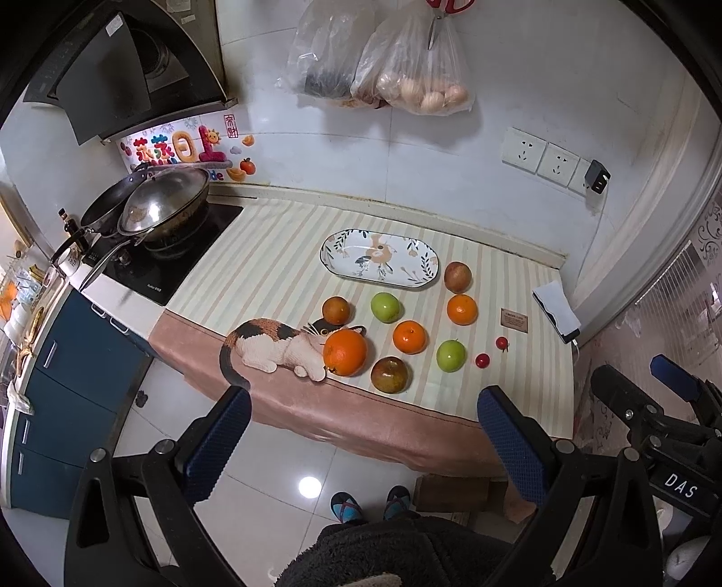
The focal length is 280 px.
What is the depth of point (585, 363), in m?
0.621
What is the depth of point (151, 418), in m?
1.080
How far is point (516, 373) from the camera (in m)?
0.494
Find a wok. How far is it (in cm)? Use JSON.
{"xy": [166, 200], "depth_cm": 55.8}
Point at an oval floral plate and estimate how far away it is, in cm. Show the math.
Location: (354, 253)
Edges: (321, 248), (438, 267)
Apparent size = √((438 − 321)² + (267 − 248)²) = 119 px
Actual size ≈ 27.7 cm
Distance = focal length × actual size ÷ apparent size = 280 × 27.7 ÷ 119 = 65.2 cm
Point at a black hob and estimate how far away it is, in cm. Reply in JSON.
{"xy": [154, 274], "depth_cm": 62.9}
